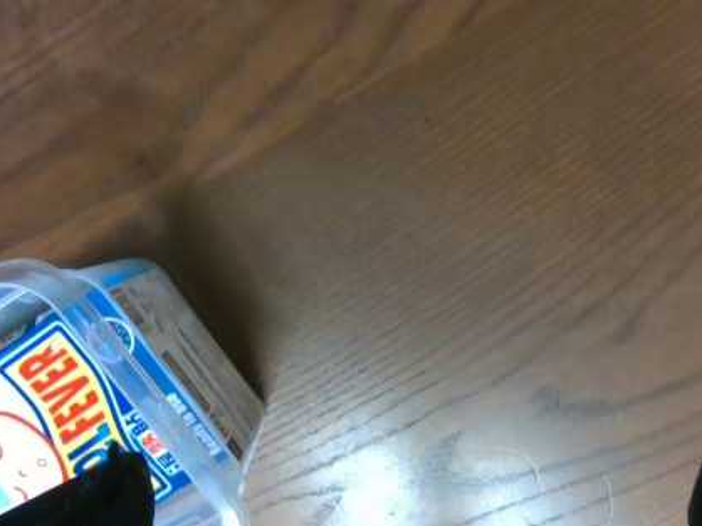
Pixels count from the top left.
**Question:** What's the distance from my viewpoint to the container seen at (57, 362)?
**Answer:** 227 millimetres

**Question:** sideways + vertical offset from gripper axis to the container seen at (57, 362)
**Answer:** 153 millimetres left, then 47 millimetres down

